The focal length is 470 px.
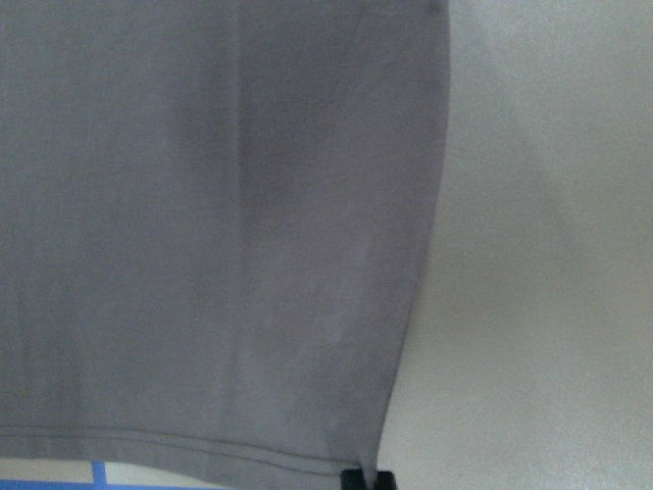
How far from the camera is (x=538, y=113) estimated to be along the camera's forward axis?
230mm

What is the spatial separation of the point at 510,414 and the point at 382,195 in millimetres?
129

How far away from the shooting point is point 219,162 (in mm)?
266

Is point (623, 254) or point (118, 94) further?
point (118, 94)

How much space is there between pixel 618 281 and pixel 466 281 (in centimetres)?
7.0

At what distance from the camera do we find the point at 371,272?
0.804 ft

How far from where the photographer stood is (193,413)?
10.46 inches

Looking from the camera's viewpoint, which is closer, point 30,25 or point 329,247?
point 329,247

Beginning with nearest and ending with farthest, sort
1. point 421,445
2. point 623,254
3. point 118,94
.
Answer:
1. point 623,254
2. point 421,445
3. point 118,94

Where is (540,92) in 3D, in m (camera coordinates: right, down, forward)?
(0.104, -0.074, 0.230)

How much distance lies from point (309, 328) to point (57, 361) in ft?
0.54

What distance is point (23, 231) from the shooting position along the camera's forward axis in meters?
0.30

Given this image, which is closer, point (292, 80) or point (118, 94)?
point (292, 80)

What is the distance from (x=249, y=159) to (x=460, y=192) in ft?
0.38

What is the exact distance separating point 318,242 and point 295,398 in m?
0.08

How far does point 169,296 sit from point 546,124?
221mm

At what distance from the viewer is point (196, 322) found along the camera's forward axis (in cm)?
26.8

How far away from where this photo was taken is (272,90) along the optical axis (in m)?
0.26

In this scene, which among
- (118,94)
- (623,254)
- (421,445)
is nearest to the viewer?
(623,254)

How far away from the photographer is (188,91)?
10.56 inches

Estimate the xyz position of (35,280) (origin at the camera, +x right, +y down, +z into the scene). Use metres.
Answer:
(-0.183, 0.023, 0.294)

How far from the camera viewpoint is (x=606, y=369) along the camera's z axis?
0.746 ft

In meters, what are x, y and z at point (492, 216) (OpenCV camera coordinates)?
(0.083, -0.013, 0.237)
